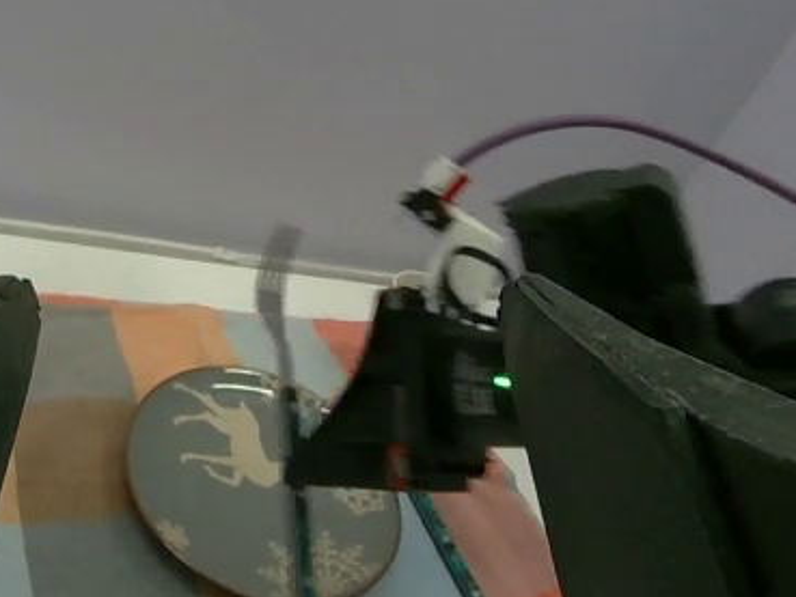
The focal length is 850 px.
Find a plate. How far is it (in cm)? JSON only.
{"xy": [212, 496], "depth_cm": 58.4}
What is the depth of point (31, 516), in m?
0.520
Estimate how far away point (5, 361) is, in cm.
13.5
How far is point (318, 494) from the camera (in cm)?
62.5
